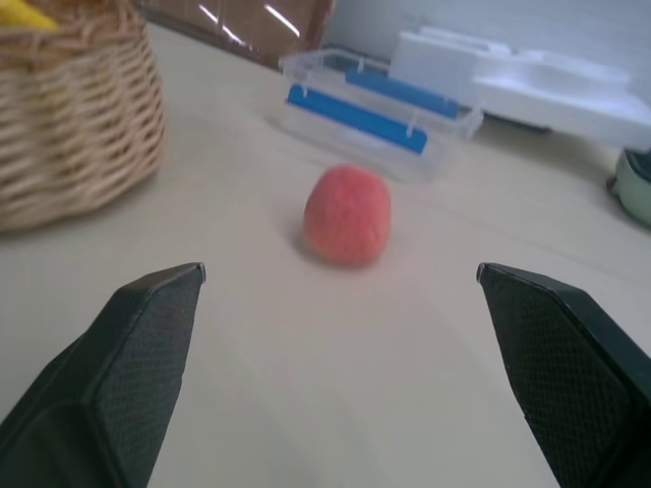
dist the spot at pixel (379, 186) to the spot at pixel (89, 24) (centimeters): 18
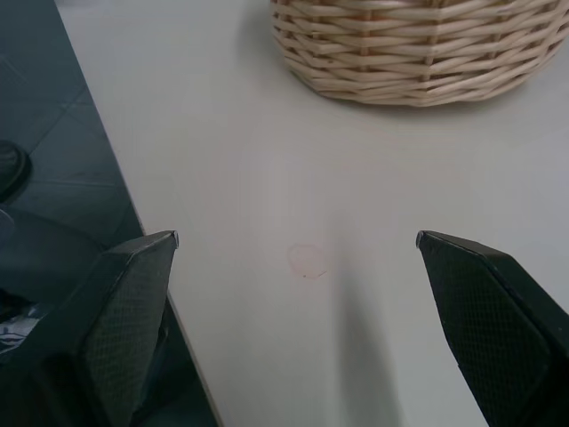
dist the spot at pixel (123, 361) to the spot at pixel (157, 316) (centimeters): 2
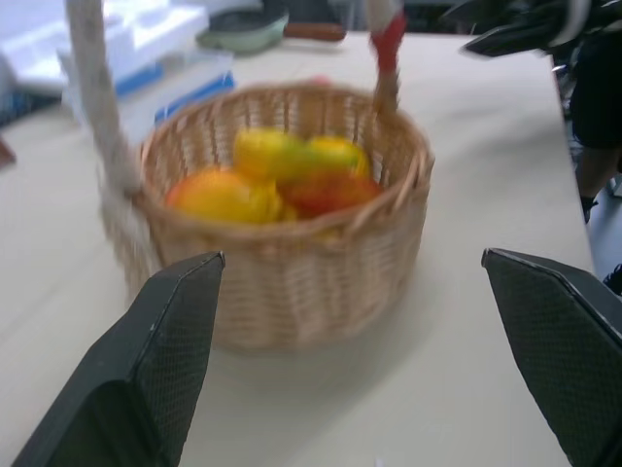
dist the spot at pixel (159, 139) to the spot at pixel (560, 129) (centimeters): 52
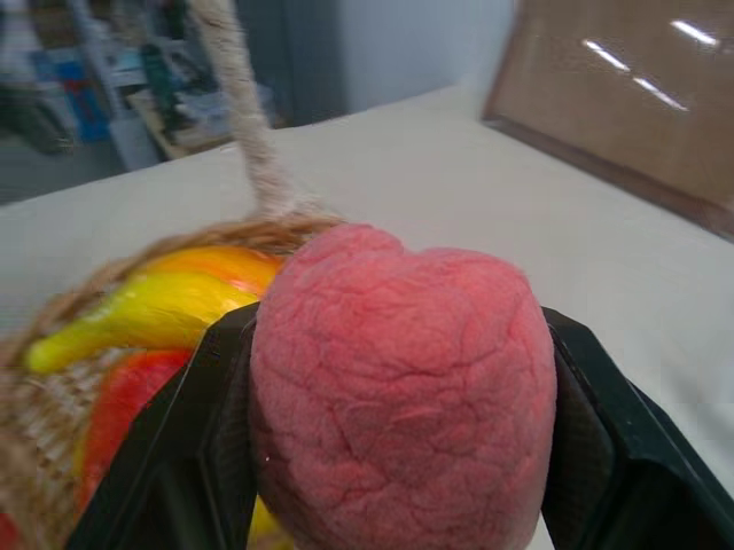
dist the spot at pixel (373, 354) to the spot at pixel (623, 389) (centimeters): 4
